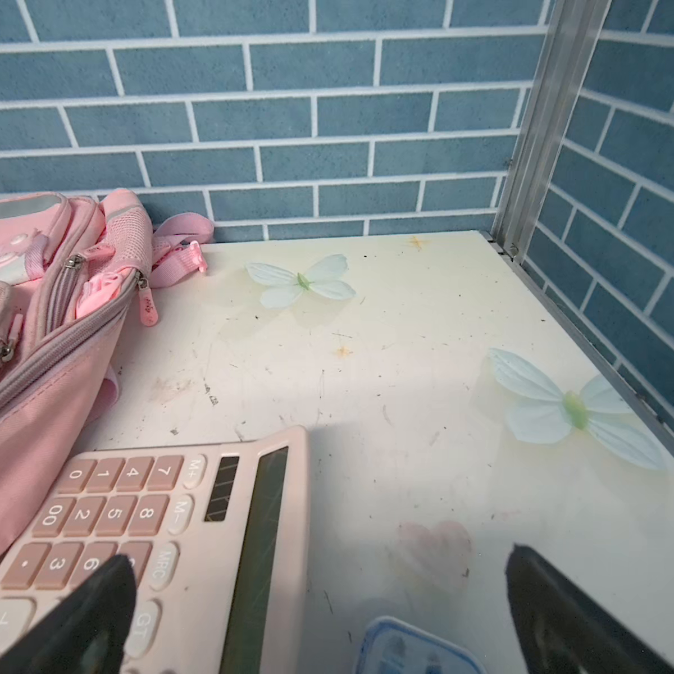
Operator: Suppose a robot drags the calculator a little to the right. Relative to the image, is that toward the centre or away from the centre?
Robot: toward the centre
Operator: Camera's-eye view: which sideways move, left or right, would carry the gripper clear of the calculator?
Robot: right
